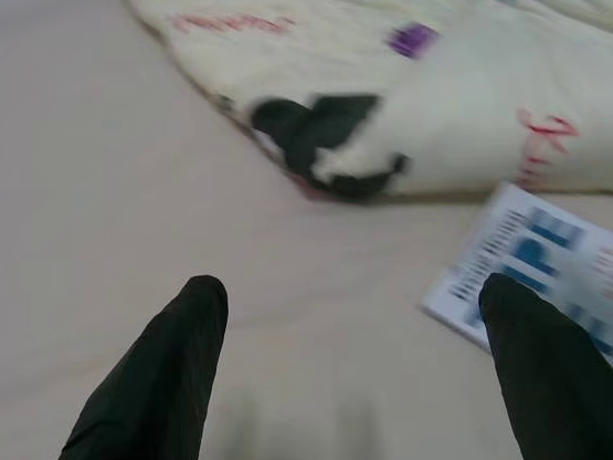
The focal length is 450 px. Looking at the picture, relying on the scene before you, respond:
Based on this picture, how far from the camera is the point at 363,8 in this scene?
0.58 m

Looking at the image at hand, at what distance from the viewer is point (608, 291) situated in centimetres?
33.8

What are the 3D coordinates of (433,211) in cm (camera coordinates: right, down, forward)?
(11.6, -1.6, 41.4)

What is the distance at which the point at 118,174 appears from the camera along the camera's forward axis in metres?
0.46

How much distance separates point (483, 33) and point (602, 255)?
0.23 metres

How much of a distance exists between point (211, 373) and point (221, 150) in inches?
15.80

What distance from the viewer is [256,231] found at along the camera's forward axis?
0.41m

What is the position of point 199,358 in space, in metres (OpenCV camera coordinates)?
(-0.020, 0.024, 0.084)

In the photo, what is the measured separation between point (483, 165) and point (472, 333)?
138 mm

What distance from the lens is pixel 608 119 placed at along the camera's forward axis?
36.4 centimetres

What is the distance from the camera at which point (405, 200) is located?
16.66 inches

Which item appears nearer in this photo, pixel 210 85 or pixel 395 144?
pixel 395 144

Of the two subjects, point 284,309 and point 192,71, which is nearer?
point 284,309

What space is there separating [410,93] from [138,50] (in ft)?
1.29

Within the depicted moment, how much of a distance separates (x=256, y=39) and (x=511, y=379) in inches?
20.78

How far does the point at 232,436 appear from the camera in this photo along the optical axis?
0.998 feet

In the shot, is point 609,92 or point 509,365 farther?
point 609,92

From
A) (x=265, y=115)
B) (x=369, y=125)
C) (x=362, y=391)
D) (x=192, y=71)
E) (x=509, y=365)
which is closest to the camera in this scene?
(x=509, y=365)

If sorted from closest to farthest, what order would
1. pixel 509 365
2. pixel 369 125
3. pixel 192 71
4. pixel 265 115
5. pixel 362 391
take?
1. pixel 509 365
2. pixel 362 391
3. pixel 369 125
4. pixel 265 115
5. pixel 192 71

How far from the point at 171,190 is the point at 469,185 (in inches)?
10.87

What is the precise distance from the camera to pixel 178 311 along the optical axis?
3.43 inches

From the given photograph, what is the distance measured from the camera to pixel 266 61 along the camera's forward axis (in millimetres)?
502

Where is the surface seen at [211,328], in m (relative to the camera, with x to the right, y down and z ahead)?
(-0.019, 0.020, 0.093)
